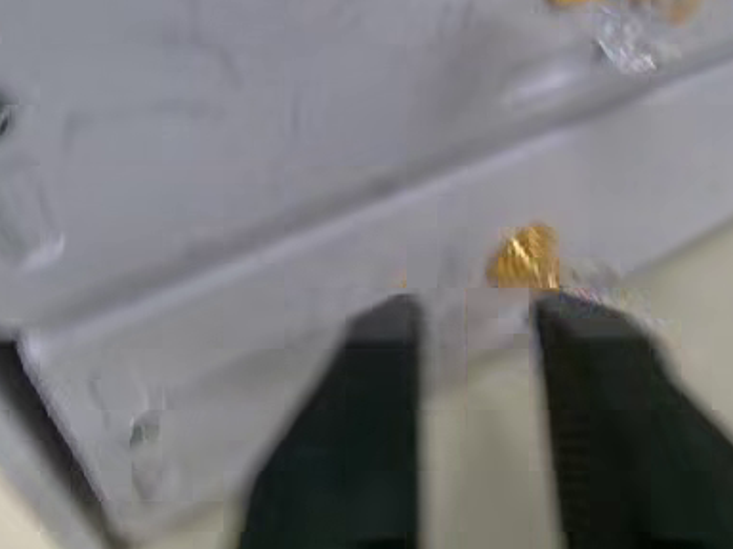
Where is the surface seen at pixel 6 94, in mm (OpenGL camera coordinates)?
(-29, 15, -62)

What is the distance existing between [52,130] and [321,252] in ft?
0.12

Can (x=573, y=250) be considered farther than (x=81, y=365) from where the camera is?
Yes

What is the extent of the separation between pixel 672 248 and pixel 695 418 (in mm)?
98

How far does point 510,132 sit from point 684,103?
0.04 m

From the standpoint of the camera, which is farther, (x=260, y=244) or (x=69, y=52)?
(x=260, y=244)

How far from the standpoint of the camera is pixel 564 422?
0.276 feet

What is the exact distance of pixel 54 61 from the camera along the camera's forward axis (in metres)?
0.06

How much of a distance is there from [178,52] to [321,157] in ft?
0.07

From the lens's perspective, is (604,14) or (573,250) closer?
(604,14)

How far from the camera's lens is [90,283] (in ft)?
0.26

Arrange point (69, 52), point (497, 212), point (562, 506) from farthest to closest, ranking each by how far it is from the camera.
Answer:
point (497, 212) > point (562, 506) > point (69, 52)

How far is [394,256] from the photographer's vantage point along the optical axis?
10.4 centimetres

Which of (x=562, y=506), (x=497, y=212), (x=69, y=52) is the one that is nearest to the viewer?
(x=69, y=52)

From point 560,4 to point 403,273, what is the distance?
0.137 feet

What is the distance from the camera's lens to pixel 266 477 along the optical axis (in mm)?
68

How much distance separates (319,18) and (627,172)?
7.3 cm

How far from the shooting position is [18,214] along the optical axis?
7.0 centimetres

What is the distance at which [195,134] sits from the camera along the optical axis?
7.3cm

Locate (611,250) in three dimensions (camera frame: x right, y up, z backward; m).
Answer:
(0.047, 0.005, -0.142)

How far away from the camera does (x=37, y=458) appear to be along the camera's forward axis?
9.7 centimetres

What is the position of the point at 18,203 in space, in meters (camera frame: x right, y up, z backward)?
(-0.032, 0.007, -0.069)

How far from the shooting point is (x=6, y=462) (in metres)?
0.10
